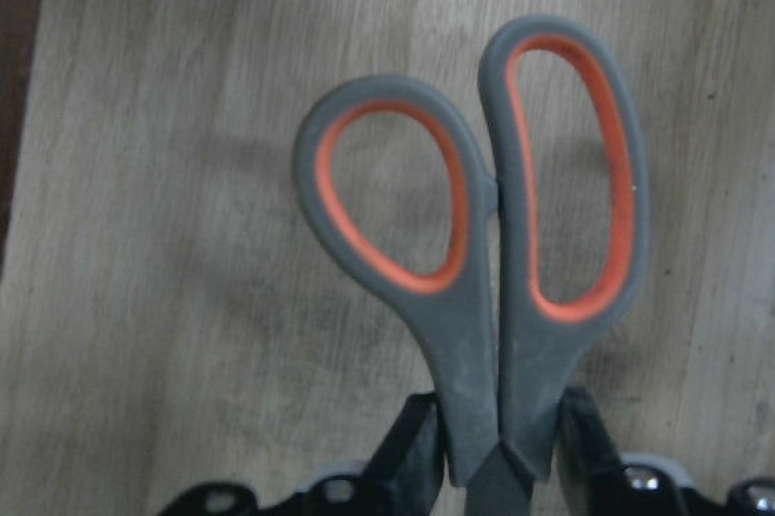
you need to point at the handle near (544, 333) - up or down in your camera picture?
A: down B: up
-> B
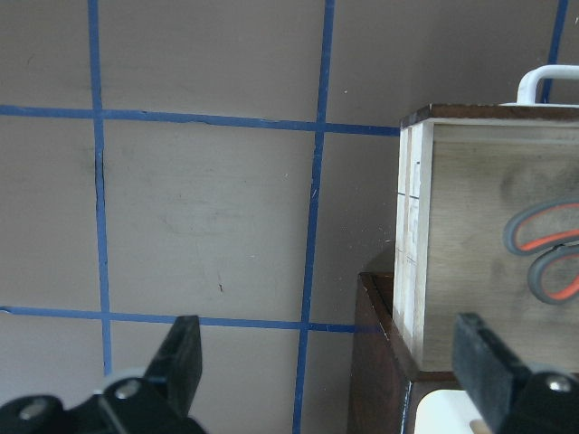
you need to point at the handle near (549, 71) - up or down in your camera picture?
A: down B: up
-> B
